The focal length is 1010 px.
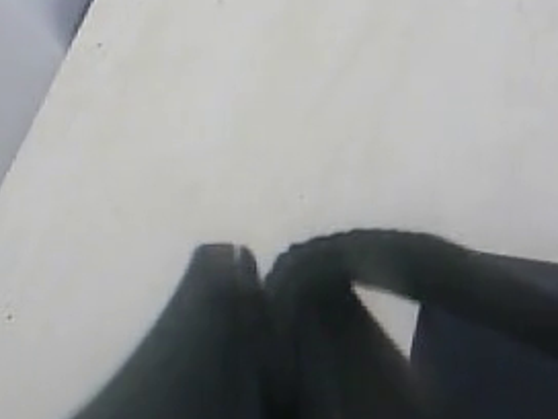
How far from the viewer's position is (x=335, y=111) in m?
0.430

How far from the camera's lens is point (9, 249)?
0.485m

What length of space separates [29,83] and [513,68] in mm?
251

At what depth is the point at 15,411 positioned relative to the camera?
1.449ft

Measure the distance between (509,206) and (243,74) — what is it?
14.8 cm

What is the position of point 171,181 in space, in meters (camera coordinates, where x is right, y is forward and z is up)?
(-0.049, 0.456, 0.013)

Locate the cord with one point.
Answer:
[485,292]

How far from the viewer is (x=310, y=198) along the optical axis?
1.365 ft

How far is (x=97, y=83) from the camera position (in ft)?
1.669

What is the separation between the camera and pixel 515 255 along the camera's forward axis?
36.5cm

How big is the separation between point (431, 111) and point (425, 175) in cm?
2.9

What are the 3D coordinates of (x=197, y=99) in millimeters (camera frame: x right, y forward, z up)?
(-38, 470, 51)

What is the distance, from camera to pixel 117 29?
519 millimetres

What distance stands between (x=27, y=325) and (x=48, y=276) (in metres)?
0.023

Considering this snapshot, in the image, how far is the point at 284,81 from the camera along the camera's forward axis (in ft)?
1.478
